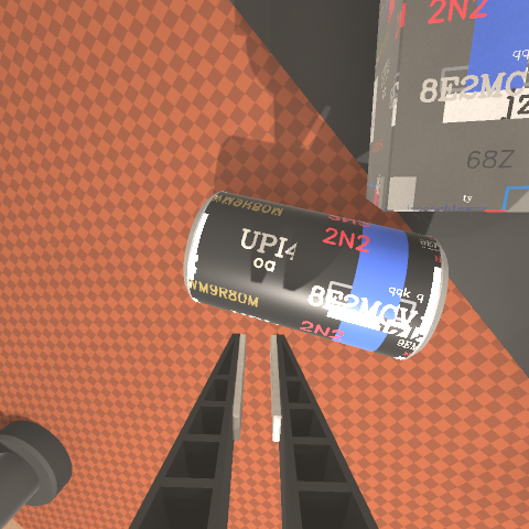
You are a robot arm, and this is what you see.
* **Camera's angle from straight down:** 20 deg
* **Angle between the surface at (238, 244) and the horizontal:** 26 deg
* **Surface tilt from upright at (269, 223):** 39 deg
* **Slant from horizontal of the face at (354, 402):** 0 deg
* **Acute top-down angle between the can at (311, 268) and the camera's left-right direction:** 11 deg
